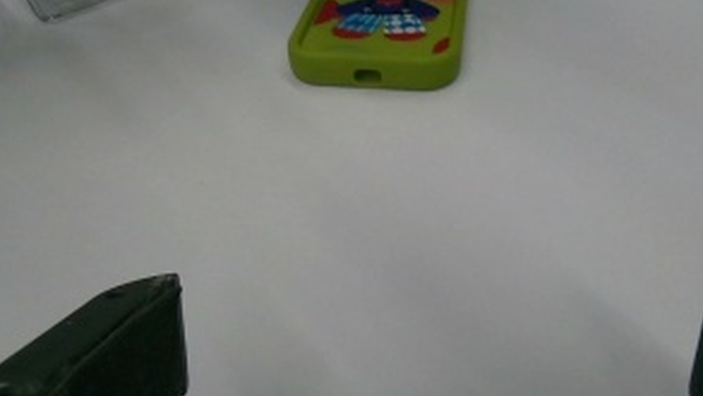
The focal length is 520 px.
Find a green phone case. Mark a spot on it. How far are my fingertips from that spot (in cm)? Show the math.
Where the fingertips would meet: pixel (427, 282), depth ~ 11.2 cm
Green phone case: pixel (385, 25), depth ~ 23.6 cm
Ahead = object depth - fingertip depth = 23.6 - 11.2 = 12.4 cm
Right of the fingertips ~ -0.9 cm
Down from the fingertips ~ -10.9 cm
Distance = sqrt(ahead**2 + right**2 + down**2) = sqrt(12.4**2 + (-0.9)**2 + (-10.9)**2) = 16.5 cm
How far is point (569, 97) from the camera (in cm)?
21.4
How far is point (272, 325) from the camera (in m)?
0.154
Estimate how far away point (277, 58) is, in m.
0.243
